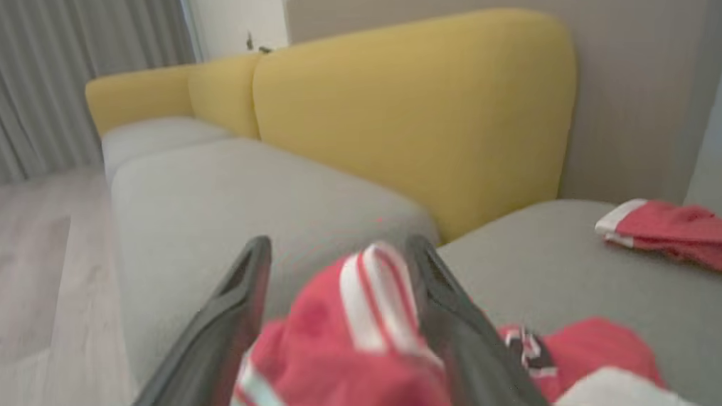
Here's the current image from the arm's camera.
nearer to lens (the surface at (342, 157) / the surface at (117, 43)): surface at (342, 157)
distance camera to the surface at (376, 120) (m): 0.9
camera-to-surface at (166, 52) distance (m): 3.1
